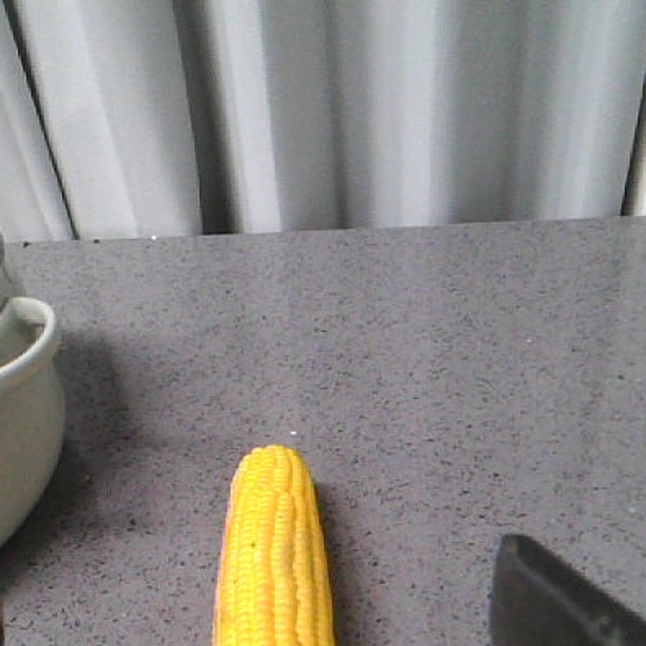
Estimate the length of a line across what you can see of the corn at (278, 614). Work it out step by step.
True size: about 4.6 cm
Opposite edges: (215, 614), (331, 614)
Size in the image = 331 - 215 = 116 px
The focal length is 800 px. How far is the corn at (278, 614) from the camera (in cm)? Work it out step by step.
Depth = focal length * true size / size in the image = 800 * 4.6 / 116 = 31.7 cm
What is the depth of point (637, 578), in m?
0.358
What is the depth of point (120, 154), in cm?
63.9
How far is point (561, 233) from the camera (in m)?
0.607
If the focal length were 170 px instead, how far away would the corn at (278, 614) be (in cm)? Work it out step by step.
Depth = focal length * true size / size in the image = 170 * 4.6 / 116 = 6.7 cm
